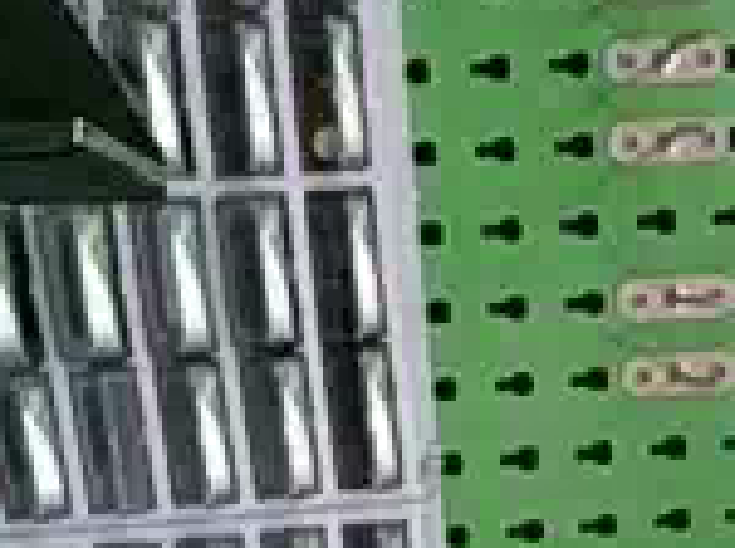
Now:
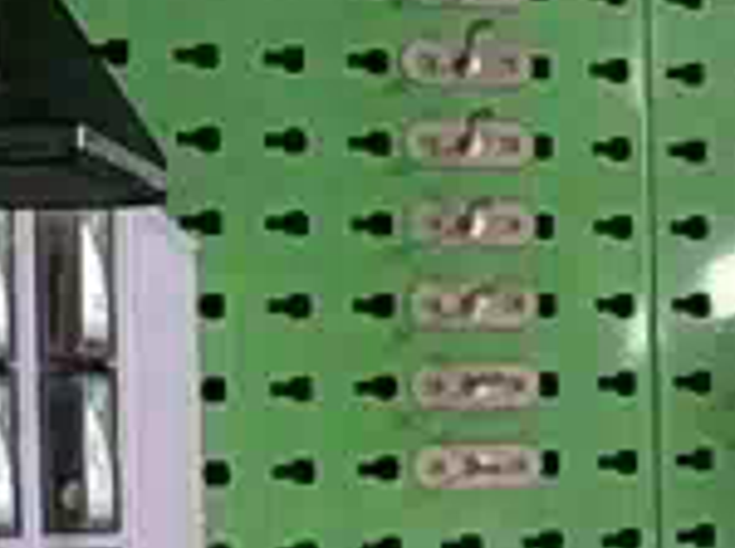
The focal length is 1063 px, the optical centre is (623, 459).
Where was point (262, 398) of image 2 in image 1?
[462, 78]
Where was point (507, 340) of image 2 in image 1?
[692, 12]
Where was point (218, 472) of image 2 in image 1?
[426, 152]
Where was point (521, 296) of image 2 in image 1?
out of view
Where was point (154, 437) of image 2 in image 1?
[385, 92]
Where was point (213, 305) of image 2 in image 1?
out of view
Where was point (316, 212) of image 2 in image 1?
out of view
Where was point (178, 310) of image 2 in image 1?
out of view
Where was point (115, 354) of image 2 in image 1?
out of view
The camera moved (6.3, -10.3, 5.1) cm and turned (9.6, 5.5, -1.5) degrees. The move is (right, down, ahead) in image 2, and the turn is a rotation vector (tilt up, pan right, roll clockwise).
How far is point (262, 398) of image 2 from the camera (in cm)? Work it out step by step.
Match in image 1: (462, 78)
Lens distortion: small
Corrected for the turn = (462, 78) rotated by (-9.6, -5.5, 1.5) degrees = (373, 259)
Parallax in y = 259 - 398 = -139 px
Pixels from centre = 259 - 459 = -200 px
Depth = (focal length * move down - pixels from centre * move ahead) / parallax = (1063 * (-10.3) - (-200) * 5.1) / (-139) = (-10948.9 - (-1020)) / (-139) = -9928.9 / (-139) = 71.4 cm
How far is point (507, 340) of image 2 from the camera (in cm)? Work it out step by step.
Match in image 1: (692, 12)
Lens distortion: small
Corrected for the turn = (692, 12) rotated by (-9.6, -5.5, 1.5) degrees = (597, 211)
Parallax in y = 211 - 340 = -129 px
Pixels from centre = 211 - 459 = -248 px
Depth = (focal length * move down - pixels from centre * move ahead) / parallax = (1063 * (-10.3) - (-248) * 5.1) / (-129) = (-10948.9 - (-1264.8)) / (-129) = -9684.1 / (-129) = 75.1 cm
